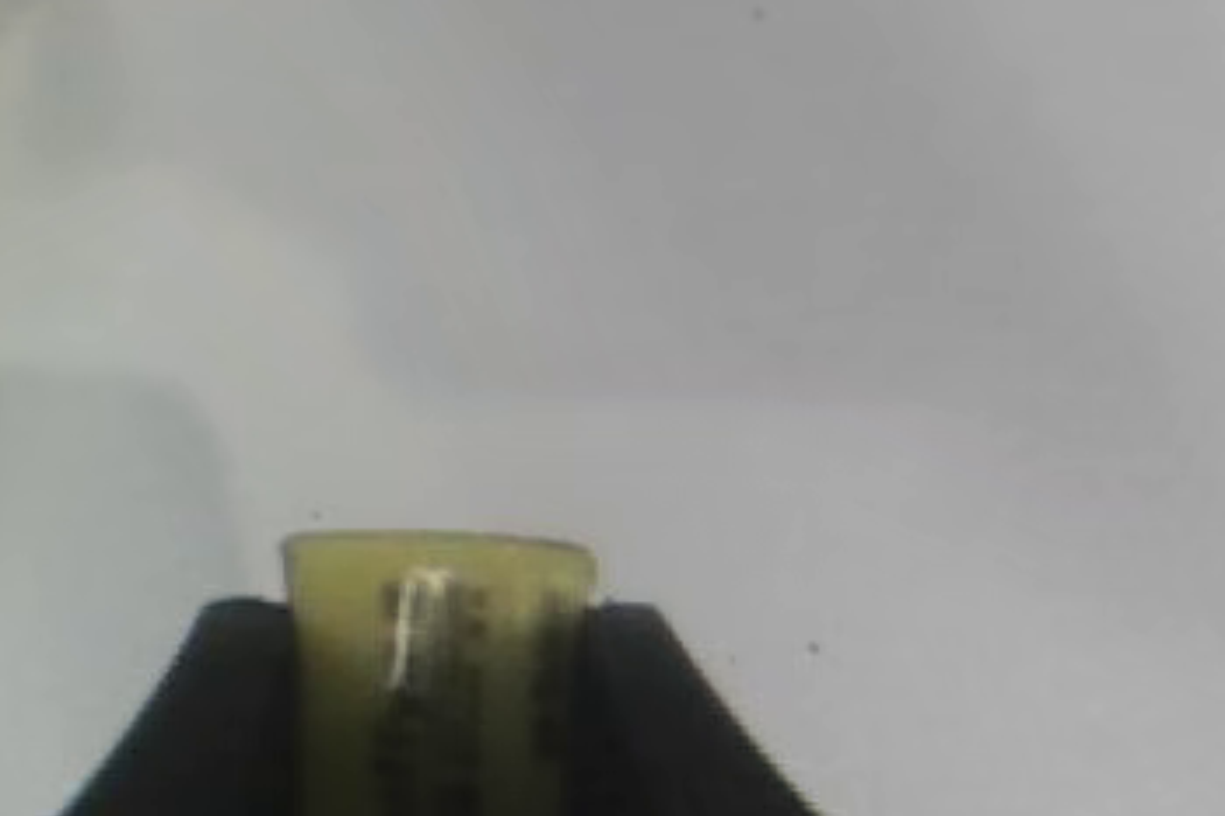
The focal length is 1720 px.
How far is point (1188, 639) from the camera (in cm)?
18.7
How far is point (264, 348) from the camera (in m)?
0.195
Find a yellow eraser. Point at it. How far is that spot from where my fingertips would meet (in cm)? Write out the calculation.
Where the fingertips would meet: at (434, 730), depth ≈ 12.0 cm
Yellow eraser: at (435, 632), depth ≈ 10.7 cm
Ahead = object depth − fingertip depth = 10.7 − 12.0 = -1.3 cm
Right of the fingertips ≈ 0.0 cm
Down from the fingertips ≈ -1.0 cm
Total distance = √(ahead² + right² + down²) = √((-1.3)² + 0.0² + (-1.0)²) = 1.6 cm
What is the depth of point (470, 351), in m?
0.194
